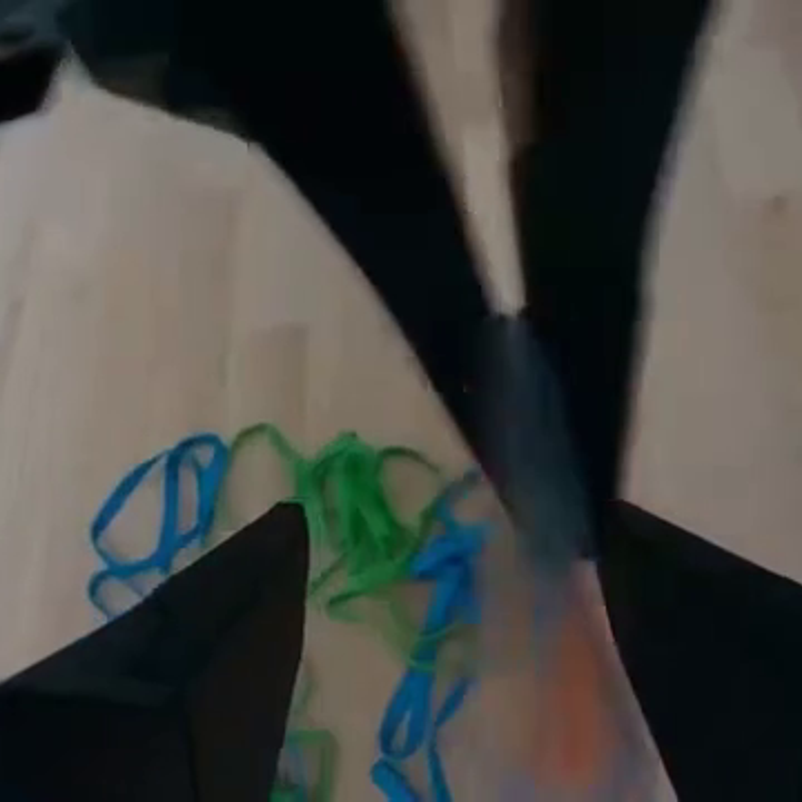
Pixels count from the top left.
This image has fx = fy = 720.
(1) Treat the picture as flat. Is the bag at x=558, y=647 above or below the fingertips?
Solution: below
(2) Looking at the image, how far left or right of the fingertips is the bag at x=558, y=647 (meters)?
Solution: 0.055 m right
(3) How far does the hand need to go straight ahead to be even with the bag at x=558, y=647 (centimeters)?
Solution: 14.6 cm
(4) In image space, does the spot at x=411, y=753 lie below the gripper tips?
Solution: yes
